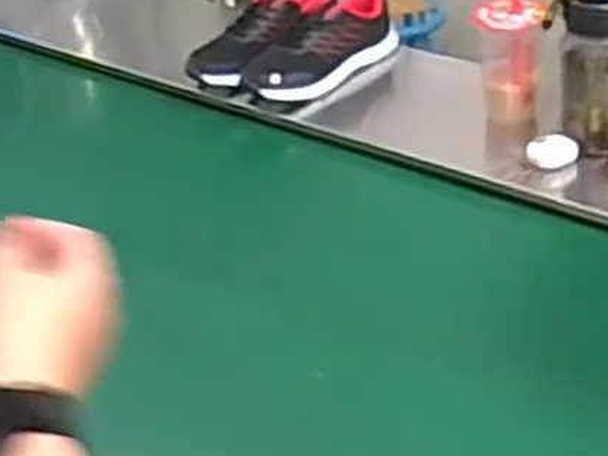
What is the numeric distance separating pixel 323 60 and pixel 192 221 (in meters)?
0.304

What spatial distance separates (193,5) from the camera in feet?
7.783

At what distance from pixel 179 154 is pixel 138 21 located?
2.923 feet

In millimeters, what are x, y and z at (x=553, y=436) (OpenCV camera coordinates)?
(207, 171, 911)

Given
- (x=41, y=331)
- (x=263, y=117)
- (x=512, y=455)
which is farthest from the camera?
(x=263, y=117)

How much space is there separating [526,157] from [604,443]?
0.405 m

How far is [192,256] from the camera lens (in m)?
1.514

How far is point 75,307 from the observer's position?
0.497m

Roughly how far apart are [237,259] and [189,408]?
0.530 m

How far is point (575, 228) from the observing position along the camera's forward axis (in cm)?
111.7

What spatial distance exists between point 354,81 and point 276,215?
215mm

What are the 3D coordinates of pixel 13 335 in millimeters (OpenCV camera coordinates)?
(-128, 47, 481)

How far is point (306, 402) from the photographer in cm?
96.3

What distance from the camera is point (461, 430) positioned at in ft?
3.059

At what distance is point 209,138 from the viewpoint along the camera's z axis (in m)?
1.487

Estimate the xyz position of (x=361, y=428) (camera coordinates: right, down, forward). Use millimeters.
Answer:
(50, 171, 946)

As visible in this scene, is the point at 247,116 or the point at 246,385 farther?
the point at 247,116

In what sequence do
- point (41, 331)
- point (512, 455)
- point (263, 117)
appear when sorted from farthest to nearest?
point (263, 117)
point (512, 455)
point (41, 331)

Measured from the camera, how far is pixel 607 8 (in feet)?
3.645

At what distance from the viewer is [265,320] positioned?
1.041m

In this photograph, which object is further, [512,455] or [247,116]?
[247,116]

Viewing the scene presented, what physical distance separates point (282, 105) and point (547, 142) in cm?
36.3

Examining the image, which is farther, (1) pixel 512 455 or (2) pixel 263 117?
(2) pixel 263 117
